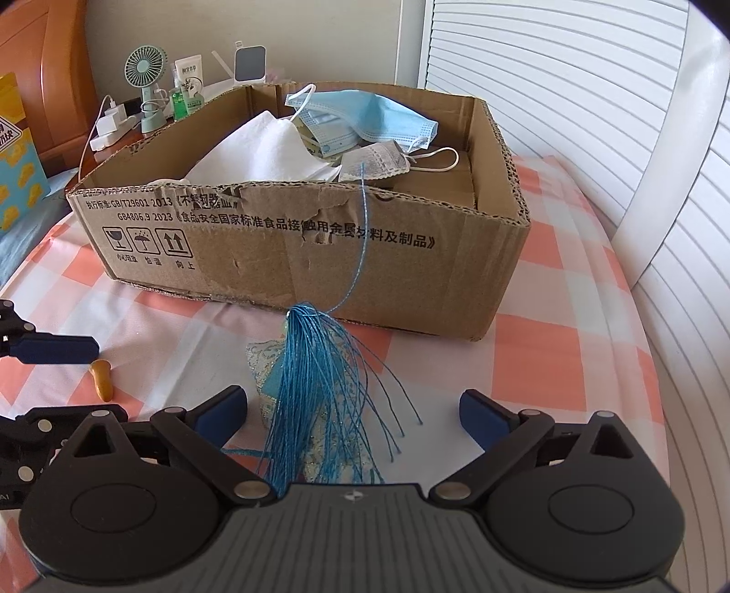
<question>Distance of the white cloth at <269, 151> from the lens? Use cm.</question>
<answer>around 21.3 cm</answer>
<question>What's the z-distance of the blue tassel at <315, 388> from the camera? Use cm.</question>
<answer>around 11.4 cm</answer>
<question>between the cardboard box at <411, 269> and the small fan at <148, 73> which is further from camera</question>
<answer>the small fan</answer>
